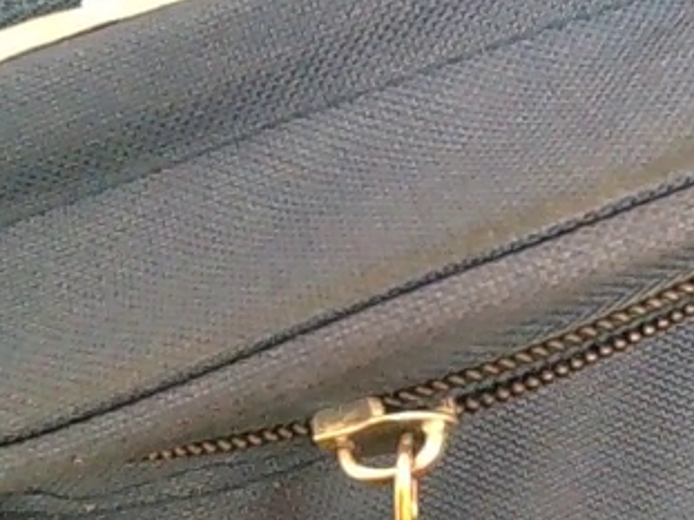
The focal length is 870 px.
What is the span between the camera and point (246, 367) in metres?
0.096

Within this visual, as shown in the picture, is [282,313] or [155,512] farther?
[155,512]

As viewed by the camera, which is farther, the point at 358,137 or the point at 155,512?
the point at 155,512

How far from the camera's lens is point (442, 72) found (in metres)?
0.096

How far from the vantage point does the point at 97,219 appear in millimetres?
98

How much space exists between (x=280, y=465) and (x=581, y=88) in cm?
6.0

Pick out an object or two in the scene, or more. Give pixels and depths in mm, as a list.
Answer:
- student bag [588,108]: 93 mm

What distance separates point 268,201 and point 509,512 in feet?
0.166

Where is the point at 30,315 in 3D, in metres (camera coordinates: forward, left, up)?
(0.097, 0.035, -0.006)

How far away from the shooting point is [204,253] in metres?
0.096

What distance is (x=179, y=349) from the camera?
9.6cm

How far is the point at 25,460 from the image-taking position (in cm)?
9.8

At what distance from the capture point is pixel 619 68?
0.094 m

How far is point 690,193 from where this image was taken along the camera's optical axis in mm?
93

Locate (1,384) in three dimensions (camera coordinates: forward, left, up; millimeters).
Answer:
(97, 38, -14)

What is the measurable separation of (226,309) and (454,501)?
0.040 m

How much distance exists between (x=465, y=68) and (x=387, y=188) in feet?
0.052
